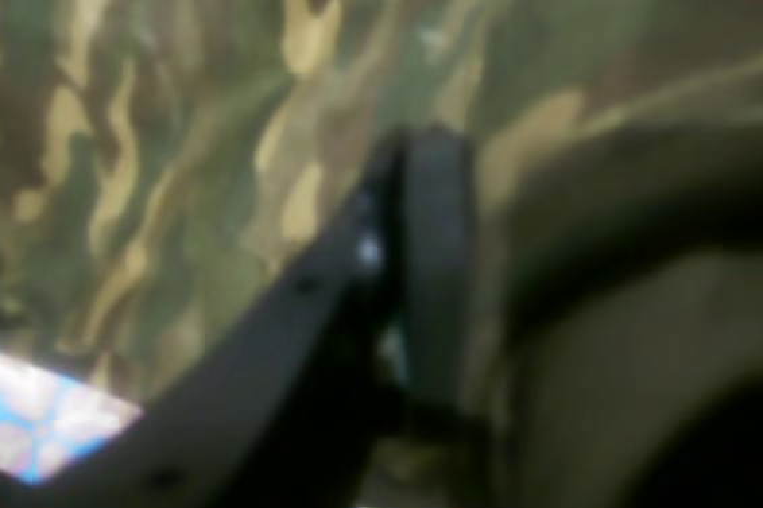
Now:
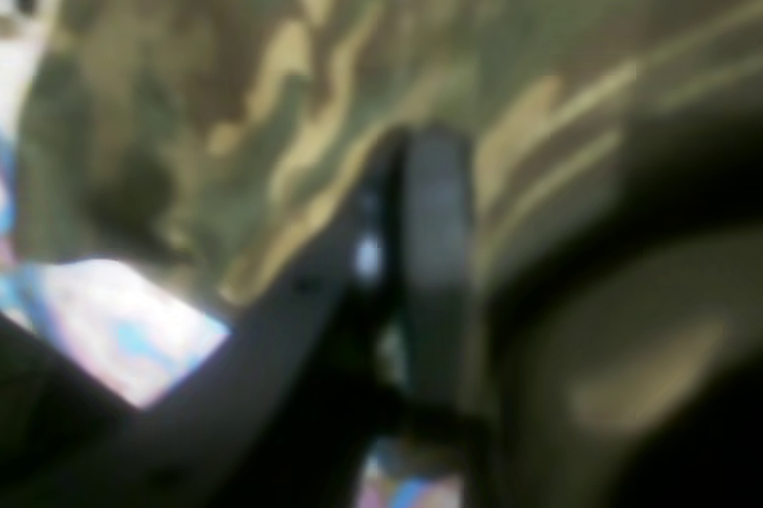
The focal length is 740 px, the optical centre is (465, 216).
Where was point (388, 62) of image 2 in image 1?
[161, 110]
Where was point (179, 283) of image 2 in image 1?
[22, 346]
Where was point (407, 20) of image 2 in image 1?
[163, 70]
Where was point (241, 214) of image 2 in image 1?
[66, 272]
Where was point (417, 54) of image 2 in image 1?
[184, 99]
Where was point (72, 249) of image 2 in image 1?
out of view
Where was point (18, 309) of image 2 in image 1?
out of view
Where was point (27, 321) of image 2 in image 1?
out of view
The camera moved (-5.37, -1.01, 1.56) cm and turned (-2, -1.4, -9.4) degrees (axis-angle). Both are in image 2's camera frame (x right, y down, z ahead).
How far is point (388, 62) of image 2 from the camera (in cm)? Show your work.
Match in image 1: (161, 110)
Lens distortion: small
Without the rotation = (161, 110) rotated by (2, 1.4, 9.4) degrees = (203, 38)
Disparity in x = 203 − 388 = -185 px
Pixels from centre = 203 − 465 = -262 px
Depth = (focal length × move right − pixels from centre × move ahead) ÷ disparity = (740 × (-5.37) − (-262) × 1.56) ÷ (-185) = (-3973.8 − (-408.72)) ÷ (-185) = -3565.08 ÷ (-185) = 19.3 cm
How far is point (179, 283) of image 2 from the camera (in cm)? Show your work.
Match in image 1: (22, 346)
Lens distortion: small
Without the rotation = (22, 346) rotated by (2, 1.4, 9.4) degrees = (35, 247)
Disparity in x = 35 − 179 = -144 px
Pixels from centre = 35 − 465 = -430 px
Depth = (focal length × move right − pixels from centre × move ahead) ÷ disparity = (740 × (-5.37) − (-430) × 1.56) ÷ (-144) = (-3973.8 − (-670.8)) ÷ (-144) = -3303 ÷ (-144) = 22.9 cm
